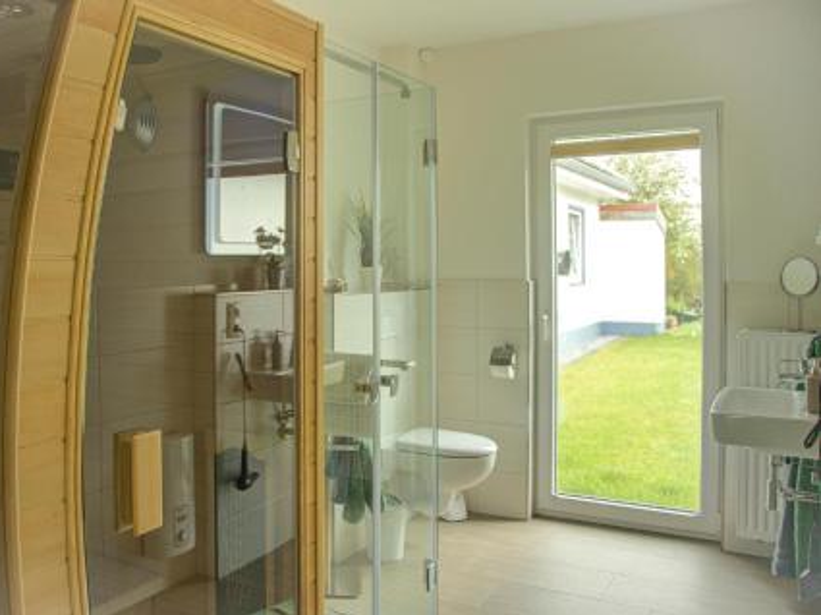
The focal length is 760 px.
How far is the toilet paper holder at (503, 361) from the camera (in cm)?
382.0
